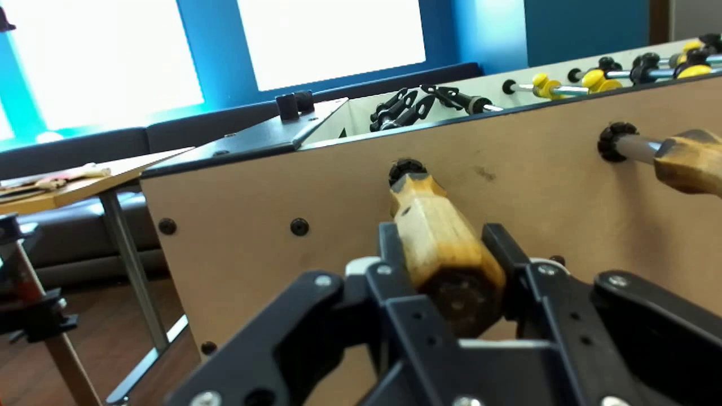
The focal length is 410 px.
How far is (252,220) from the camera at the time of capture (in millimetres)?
315

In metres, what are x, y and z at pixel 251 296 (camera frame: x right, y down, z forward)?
(-0.091, 0.075, 0.335)

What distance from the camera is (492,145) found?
0.991 ft

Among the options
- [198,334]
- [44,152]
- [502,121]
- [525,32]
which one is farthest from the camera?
[44,152]

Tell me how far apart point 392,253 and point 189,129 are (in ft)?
9.897

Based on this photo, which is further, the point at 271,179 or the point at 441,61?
the point at 441,61

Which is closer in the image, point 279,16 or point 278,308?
point 278,308

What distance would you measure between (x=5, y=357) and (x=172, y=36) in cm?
265.5

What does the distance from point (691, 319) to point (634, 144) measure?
8.47 inches

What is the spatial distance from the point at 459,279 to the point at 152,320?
1962mm

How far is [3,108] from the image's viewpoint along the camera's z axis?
11.733ft

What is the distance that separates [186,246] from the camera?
12.68 inches

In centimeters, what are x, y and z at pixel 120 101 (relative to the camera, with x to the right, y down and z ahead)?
(-216.1, -91.4, 367.4)

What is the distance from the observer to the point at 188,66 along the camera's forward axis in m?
3.606

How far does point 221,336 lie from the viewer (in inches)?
13.68

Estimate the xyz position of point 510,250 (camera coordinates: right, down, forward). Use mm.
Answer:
(50, 16, 142)

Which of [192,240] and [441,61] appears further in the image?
[441,61]

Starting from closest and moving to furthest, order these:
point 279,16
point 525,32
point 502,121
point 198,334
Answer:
1. point 502,121
2. point 198,334
3. point 525,32
4. point 279,16

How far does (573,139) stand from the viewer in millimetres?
303

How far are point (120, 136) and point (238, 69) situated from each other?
51.11 inches

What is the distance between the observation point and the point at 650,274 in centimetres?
33.7

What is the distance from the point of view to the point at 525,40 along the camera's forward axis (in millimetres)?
2148

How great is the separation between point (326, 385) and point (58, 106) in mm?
4381
